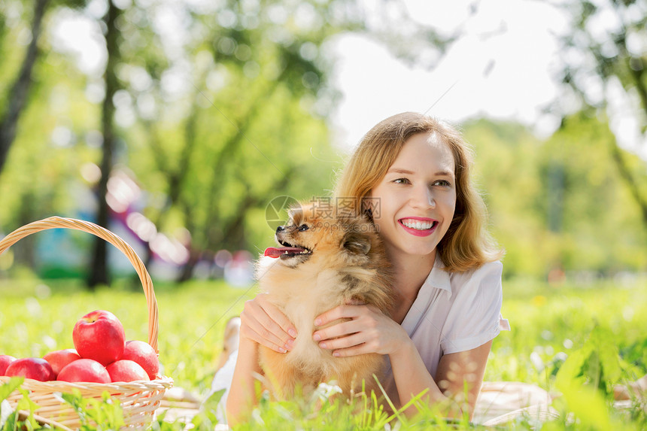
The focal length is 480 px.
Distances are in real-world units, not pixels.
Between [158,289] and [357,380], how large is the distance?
47.6 feet

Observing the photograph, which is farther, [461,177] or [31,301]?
[31,301]

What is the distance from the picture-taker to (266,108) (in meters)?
17.7

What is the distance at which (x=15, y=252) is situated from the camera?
35.3 metres

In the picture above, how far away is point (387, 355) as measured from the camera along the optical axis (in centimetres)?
244

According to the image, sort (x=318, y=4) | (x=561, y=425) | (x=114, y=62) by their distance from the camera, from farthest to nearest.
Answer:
1. (x=318, y=4)
2. (x=114, y=62)
3. (x=561, y=425)

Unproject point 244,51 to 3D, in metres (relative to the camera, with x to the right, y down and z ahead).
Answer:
(-2.41, -5.03, 14.78)

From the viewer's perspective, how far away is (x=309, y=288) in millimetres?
2291

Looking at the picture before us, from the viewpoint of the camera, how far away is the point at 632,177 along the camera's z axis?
1512 centimetres

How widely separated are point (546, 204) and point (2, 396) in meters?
40.5

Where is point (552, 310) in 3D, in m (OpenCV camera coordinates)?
(3.44, 1.42, 7.23)

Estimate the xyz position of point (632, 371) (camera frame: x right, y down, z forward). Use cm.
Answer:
(172, 87, 268)

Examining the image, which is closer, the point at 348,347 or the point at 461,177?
the point at 348,347

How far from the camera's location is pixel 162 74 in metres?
13.2

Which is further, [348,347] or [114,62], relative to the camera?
[114,62]

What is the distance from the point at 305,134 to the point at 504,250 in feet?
56.4

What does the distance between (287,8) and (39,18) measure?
8.28 metres

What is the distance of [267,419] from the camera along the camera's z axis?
71.7 inches

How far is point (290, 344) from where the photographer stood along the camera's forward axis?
86.7 inches

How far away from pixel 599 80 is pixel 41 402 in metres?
11.5

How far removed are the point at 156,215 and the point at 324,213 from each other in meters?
21.6

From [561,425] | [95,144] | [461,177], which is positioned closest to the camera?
[561,425]

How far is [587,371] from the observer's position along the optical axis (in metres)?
2.13
